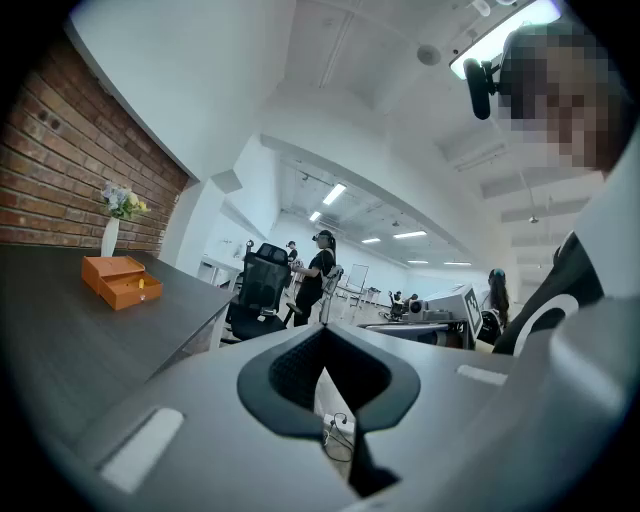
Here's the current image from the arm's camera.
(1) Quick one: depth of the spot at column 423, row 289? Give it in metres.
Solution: Maybe 4.61 m.
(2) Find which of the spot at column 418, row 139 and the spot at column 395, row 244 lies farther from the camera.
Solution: The spot at column 395, row 244, it's more distant.
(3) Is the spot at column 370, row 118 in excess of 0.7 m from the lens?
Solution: yes
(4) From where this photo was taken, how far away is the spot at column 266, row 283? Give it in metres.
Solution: Depth: 1.53 m.
